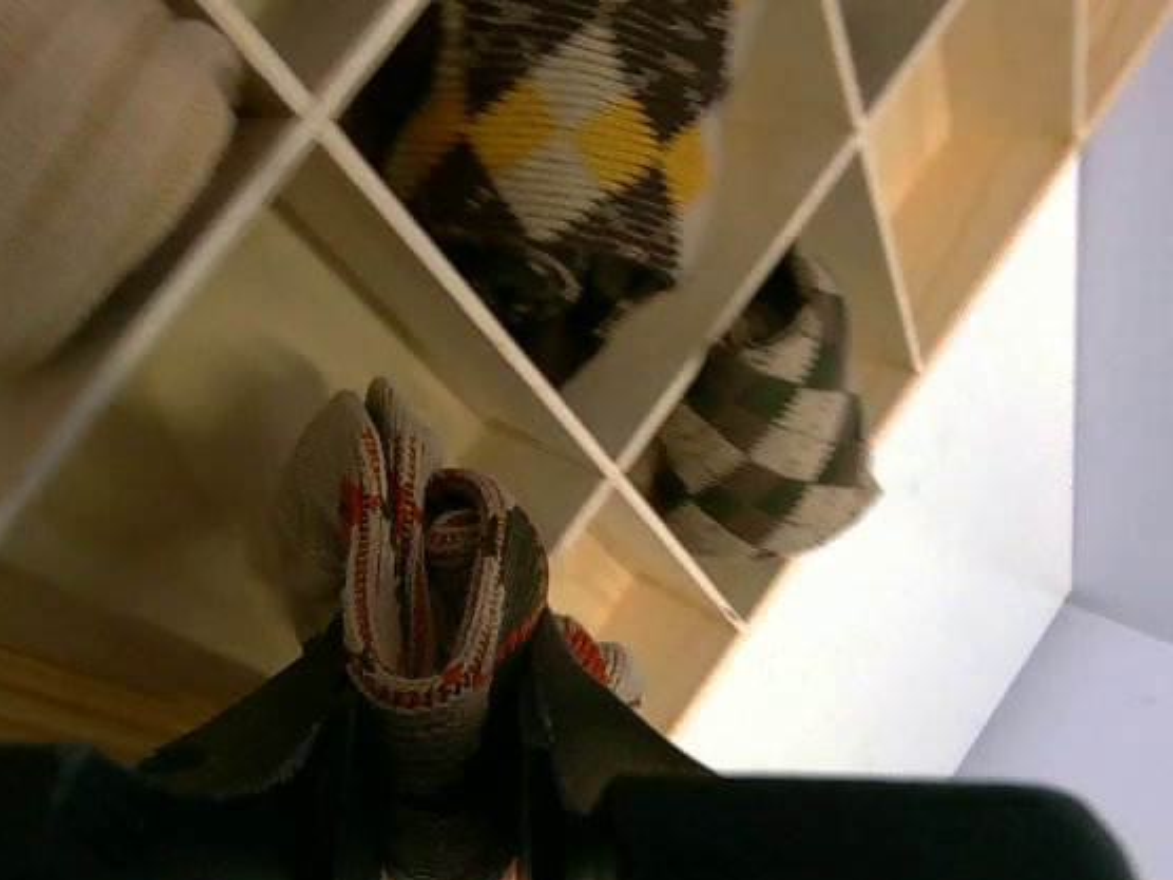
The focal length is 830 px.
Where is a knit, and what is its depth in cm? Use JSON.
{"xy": [401, 543], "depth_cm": 12.2}
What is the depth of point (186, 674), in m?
0.199
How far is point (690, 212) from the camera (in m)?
0.153
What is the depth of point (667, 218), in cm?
14.9
